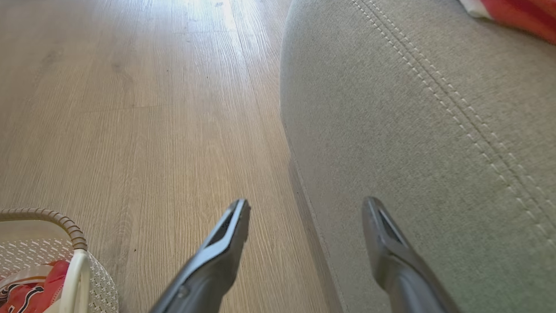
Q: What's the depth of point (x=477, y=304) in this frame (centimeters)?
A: 11.5 cm
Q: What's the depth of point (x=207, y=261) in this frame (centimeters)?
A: 8.4 cm
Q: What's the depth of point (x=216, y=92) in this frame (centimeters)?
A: 64.6 cm
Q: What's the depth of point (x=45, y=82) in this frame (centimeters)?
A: 66.2 cm
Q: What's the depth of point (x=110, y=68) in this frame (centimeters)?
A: 69.5 cm
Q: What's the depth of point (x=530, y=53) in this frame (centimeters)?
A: 14.0 cm
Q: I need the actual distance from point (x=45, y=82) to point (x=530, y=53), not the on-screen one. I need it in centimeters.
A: 84.8 cm
